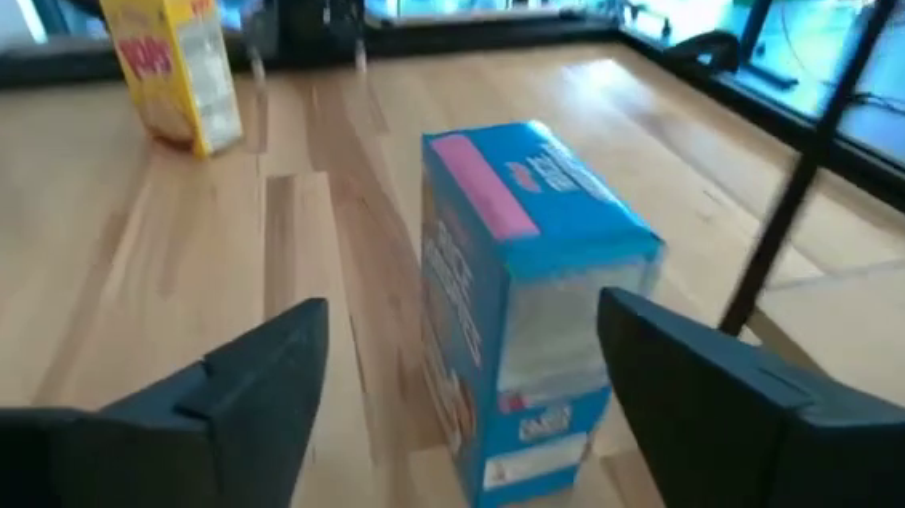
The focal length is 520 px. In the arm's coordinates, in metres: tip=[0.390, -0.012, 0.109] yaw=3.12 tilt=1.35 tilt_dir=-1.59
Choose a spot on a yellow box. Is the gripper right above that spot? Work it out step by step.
Yellow box: pixel (181, 55)
Spot straight below the gripper: below the image
Gap right in the image: about -0.175 m
Gap up in the image: about 0.279 m
Image right, in the arm's axes = (cos(yaw), sin(yaw)) = (cos(3.12), sin(3.12)) = (-1.000, 0.022)
Image up, in the arm's axes = (-sin(yaw), cos(yaw)) = (-0.022, -1.000)
Move = gap right * image right + gap up * image up = -0.175 * (-1.000, 0.022) + 0.279 * (-0.022, -1.000) = (0.169, -0.283) m
New position = tip + move = (0.390, -0.012) + (0.169, -0.283) = (0.559, -0.295) m
Distance to move = sqrt(0.169^2 + (-0.283)^2) = 0.330 m
Lined up (within 0.02 m)? 0.330 >= 0.02, so no
